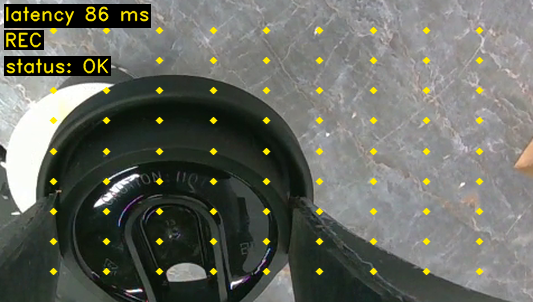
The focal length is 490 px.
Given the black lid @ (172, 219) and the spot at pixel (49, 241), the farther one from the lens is the black lid @ (172, 219).
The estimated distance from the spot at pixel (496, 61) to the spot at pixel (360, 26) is 11.6 centimeters.
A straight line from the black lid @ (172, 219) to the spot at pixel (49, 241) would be 3.6 centimeters long.
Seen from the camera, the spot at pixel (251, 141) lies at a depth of 13.7 centimeters.
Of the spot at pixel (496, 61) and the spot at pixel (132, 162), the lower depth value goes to the spot at pixel (132, 162).
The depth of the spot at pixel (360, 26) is 35.6 centimeters.
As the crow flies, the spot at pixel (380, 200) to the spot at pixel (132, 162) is 32.6 centimeters.
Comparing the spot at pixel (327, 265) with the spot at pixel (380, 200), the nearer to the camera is the spot at pixel (327, 265).
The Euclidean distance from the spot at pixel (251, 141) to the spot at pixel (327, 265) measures 4.4 centimeters.
